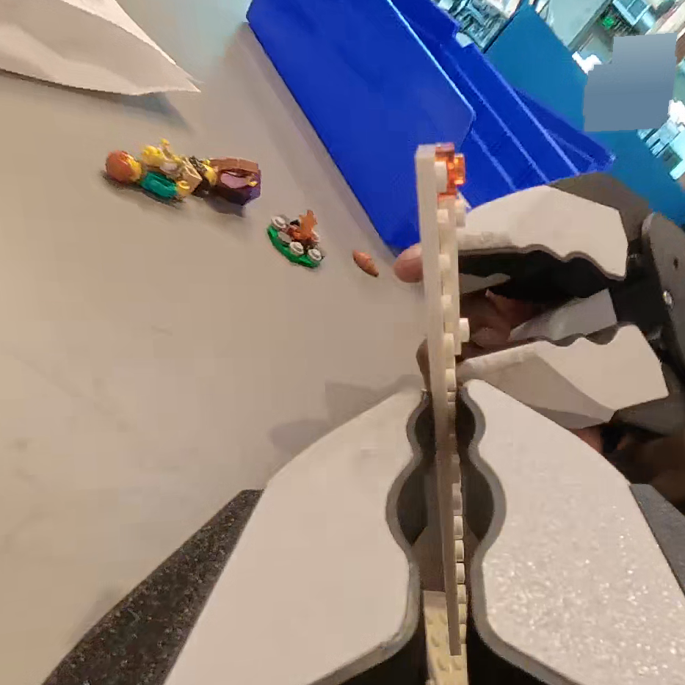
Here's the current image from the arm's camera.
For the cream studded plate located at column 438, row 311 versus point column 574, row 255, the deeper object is point column 574, row 255.
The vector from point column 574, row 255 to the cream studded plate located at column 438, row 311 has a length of 8.7 cm.
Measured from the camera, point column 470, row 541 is 20.7 cm away.
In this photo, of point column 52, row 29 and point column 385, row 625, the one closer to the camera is point column 385, row 625.
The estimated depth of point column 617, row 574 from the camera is 7.0 cm.
